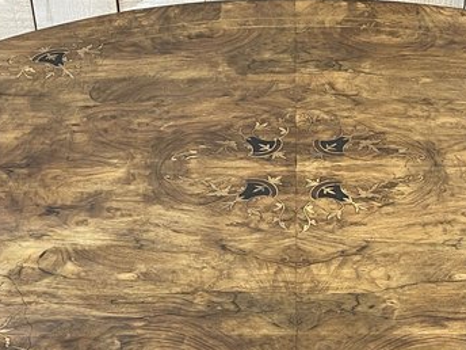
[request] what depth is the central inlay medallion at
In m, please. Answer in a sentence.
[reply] It's 2.38 metres away.
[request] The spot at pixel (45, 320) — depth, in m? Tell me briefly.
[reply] Depth: 2.09 metres.
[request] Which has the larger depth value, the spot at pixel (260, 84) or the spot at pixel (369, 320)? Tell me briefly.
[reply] the spot at pixel (260, 84)
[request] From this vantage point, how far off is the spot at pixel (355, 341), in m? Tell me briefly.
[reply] Somewhere near 2.05 metres.
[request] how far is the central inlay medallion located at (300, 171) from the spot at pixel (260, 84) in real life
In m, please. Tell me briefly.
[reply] Roughly 0.30 metres.
